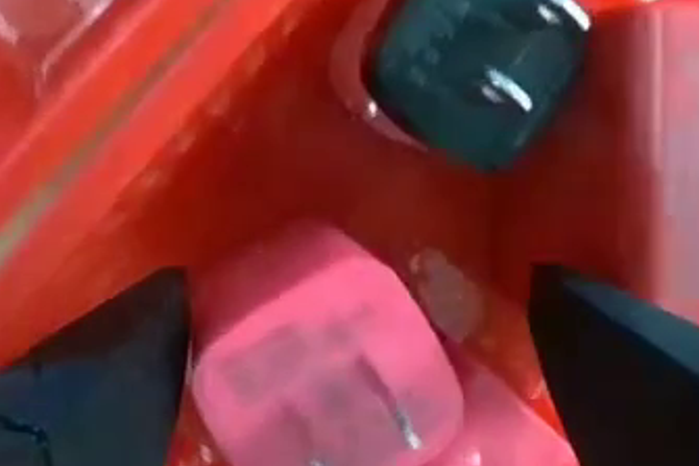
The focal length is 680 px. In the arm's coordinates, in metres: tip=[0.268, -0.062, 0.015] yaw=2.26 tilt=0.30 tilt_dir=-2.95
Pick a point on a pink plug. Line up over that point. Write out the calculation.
Pink plug: at (328, 373)
Spot straight below the gripper: (374, 289)
Offset right in the picture ≈ -0.011 m
Offset up in the picture ≈ -0.007 m
Picture right, in the arm's axes = (cos(yaw), sin(yaw)) = (cos(2.26), sin(2.26)) = (-0.636, 0.772)
Picture up, in the arm's axes = (-sin(yaw), cos(yaw)) = (-0.772, -0.636)
Move = offset right × picture right + offset up × picture up = -0.011 × (-0.636, 0.772) + (-0.007) × (-0.772, -0.636) = (0.012, -0.004) m
Goal = tip + move = (0.268, -0.062) + (0.012, -0.004) = (0.280, -0.066) m
Distance to move = √(0.012² + (-0.004)²) = 0.013 m
Already lined up (within 0.02 m)? 0.013 < 0.02, so yes
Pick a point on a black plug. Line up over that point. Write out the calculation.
Black plug: at (476, 47)
Spot straight below the gripper: (374, 289)
Offset right in the picture ≈ 0.013 m
Offset up in the picture ≈ 0.037 m
Picture right, in the arm's axes = (cos(yaw), sin(yaw)) = (cos(2.26), sin(2.26)) = (-0.636, 0.772)
Picture up, in the arm's axes = (-sin(yaw), cos(yaw)) = (-0.772, -0.636)
Move = offset right × picture right + offset up × picture up = 0.013 × (-0.636, 0.772) + 0.037 × (-0.772, -0.636) = (-0.037, -0.013) m
Goal = tip + move = (0.268, -0.062) + (-0.037, -0.013) = (0.231, -0.075) m
Distance to move = √((-0.037)² + (-0.013)²) = 0.039 m
Already lined up (within 0.02 m)? 0.039 ≥ 0.02, so no
